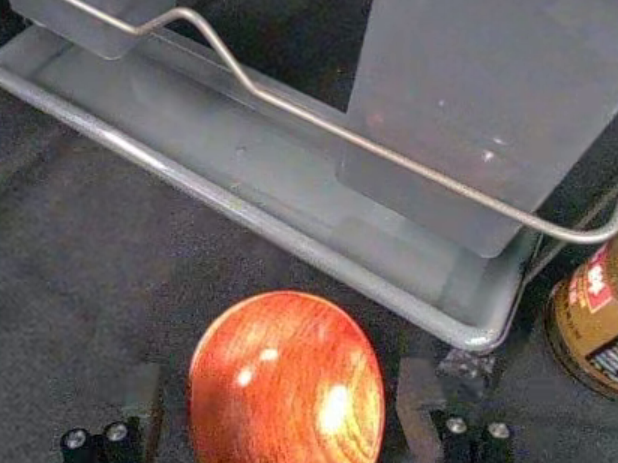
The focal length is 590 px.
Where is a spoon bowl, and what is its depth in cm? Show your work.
Location: (285, 396)
Edges: (187, 402), (384, 395)
Size in the image = sqrt((384 - 187)**2 + (402 - 395)**2) = 197 px
Actual size ~ 6.0 cm
Depth = focal length * actual size / size in the image = 590 * 6.0 / 197 = 18.0 cm
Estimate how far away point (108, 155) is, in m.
0.252
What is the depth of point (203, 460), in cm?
17.5
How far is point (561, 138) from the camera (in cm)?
13.6
